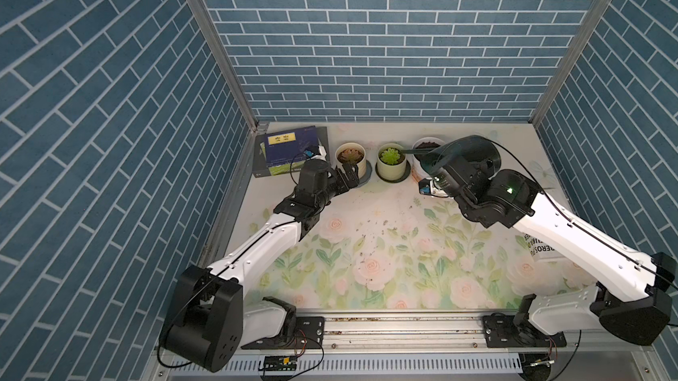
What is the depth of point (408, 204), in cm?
99.4
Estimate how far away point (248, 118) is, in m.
1.221
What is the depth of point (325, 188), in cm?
68.7
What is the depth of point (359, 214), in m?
0.971
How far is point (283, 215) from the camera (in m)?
0.595
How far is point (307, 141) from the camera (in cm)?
106.3
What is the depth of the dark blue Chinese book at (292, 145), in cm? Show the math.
Real span ≈ 18.2 cm
Edge pixels: (266, 150), (318, 140)
Span in pixels = √((318 − 266)² + (150 − 140)²) = 53 px
Focal length ≈ 300 px
Distance from the camera = focal length × real span ÷ span in pixels = 300 × 18.2 ÷ 53 = 103.0 cm
